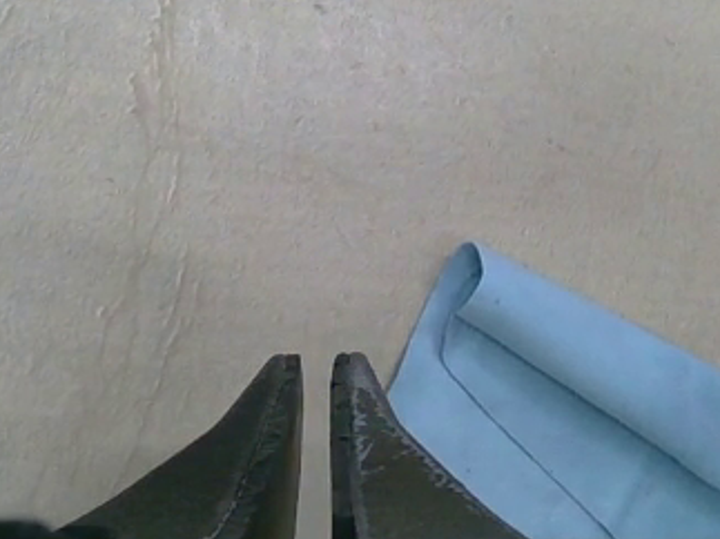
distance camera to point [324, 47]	20 cm.
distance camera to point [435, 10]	21 cm.
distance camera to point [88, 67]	18 cm.
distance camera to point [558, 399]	21 cm.
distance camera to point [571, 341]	21 cm.
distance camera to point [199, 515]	8 cm.
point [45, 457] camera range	17 cm.
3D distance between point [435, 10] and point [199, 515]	16 cm.
